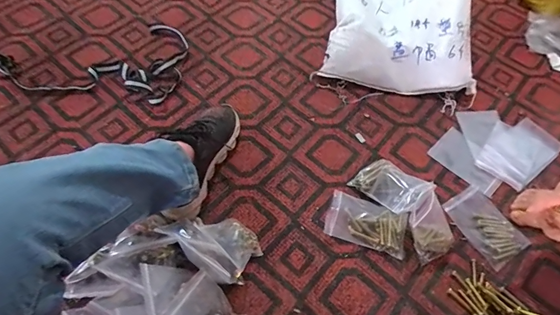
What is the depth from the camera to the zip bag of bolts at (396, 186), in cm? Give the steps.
Edge pixels: (359, 171), (420, 202)
Physical span parallel to the image plane ≈ 12.9 cm
Span in the image = √((420 - 359)² + (202 - 171)²) = 68 px
Focal length ≈ 360 px
Distance from the camera = focal length × physical span / span in the image = 360 × 12.9 / 68 = 68.3 cm
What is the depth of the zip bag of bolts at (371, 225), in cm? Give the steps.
Edge pixels: (327, 210), (404, 237)
Physical span parallel to the image plane ≈ 15.3 cm
Span in the image = √((404 - 327)² + (237 - 210)²) = 82 px
Distance from the camera = focal length × physical span / span in the image = 360 × 15.3 / 82 = 67.2 cm
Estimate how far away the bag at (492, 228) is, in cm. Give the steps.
Edge pixels: (454, 196), (513, 258)
Physical span parallel to the image plane ≈ 16.2 cm
Span in the image = √((513 - 454)² + (258 - 196)²) = 86 px
Distance from the camera = focal length × physical span / span in the image = 360 × 16.2 / 86 = 67.8 cm
